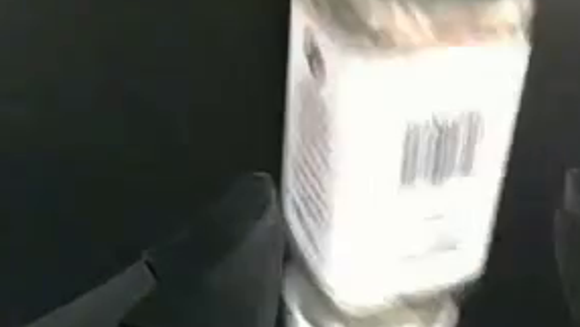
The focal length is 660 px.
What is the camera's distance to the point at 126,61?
0.536ft

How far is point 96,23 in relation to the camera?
15.7cm

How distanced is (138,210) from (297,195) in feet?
0.168

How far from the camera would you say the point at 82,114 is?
0.170 meters

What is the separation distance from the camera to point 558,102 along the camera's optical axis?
0.192m

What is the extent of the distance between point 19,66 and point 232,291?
10.8 centimetres

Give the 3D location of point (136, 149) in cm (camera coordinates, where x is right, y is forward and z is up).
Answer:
(-4.0, 17.8, 0.4)

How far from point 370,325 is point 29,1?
0.111 metres

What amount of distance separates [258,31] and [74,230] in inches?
3.01

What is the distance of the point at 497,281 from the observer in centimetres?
23.2

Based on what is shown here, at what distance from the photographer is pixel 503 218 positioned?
0.708ft

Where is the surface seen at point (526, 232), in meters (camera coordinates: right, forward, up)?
(0.081, 0.221, -0.024)

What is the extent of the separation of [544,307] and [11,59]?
19.9 cm

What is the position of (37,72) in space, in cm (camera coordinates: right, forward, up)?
(-6.0, 16.2, 2.2)

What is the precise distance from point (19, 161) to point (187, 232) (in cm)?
10.7

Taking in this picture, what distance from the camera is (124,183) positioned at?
0.184 metres

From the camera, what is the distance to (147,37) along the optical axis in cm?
16.1

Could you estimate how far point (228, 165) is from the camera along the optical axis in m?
0.186
